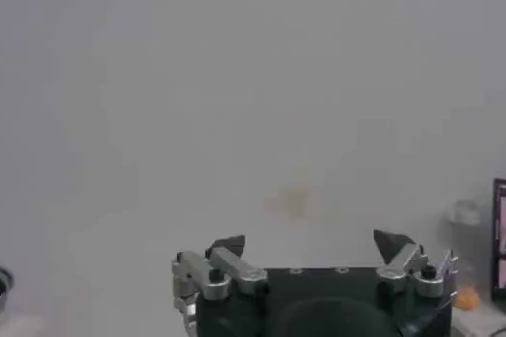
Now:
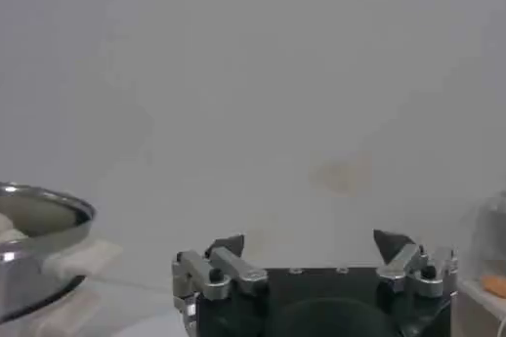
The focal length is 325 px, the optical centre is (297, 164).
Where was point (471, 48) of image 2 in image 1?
[412, 63]
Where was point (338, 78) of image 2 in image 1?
[284, 103]
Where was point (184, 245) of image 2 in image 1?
[136, 293]
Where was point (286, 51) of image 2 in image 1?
[228, 79]
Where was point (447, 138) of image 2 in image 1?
[399, 153]
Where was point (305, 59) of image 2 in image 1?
[248, 86]
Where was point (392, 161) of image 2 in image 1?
[346, 182]
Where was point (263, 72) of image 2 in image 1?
[206, 103]
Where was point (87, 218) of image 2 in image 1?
[2, 289]
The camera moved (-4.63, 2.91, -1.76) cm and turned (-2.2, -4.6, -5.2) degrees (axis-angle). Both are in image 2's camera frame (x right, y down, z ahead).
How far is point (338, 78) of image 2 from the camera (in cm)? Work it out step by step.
In image 1: (284, 103)
Lens distortion: small
With the camera's turn undone = (284, 103) rotated by (2.2, 4.6, 5.2) degrees = (316, 90)
Disparity in x = 316 - 338 = -22 px
Pixels from centre = 316 - 297 = 19 px
Depth = (focal length * move right - pixels from centre * move ahead) / disparity = (325 * (-4.63) - 19 * (-1.76)) / (-22) = (-1504.75 - (-33.44)) / (-22) = -1471.31 / (-22) = 66.9 cm
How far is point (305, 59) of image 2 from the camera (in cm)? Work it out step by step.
In image 1: (248, 86)
Lens distortion: small
With the camera's turn undone = (248, 86) rotated by (2.2, 4.6, 5.2) degrees = (282, 70)
Disparity in x = 282 - 305 = -23 px
Pixels from centre = 282 - 297 = -15 px
Depth = (focal length * move right - pixels from centre * move ahead) / disparity = (325 * (-4.63) - (-15) * (-1.76)) / (-23) = (-1504.75 - 26.4) / (-23) = -1531.15 / (-23) = 66.6 cm
